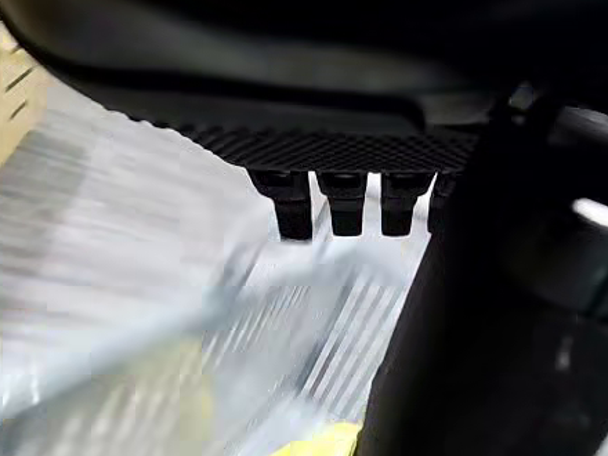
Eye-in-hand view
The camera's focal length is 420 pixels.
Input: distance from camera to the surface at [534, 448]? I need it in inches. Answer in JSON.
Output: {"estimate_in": 2}
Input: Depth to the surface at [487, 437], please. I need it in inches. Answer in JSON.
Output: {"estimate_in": 2}
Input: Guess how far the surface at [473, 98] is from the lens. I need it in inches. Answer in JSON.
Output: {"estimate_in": 2}
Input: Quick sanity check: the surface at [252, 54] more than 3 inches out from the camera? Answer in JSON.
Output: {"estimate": false}
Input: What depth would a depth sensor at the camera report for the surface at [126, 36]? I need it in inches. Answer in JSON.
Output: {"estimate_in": 2}
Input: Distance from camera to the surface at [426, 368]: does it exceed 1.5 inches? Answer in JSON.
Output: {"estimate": true}
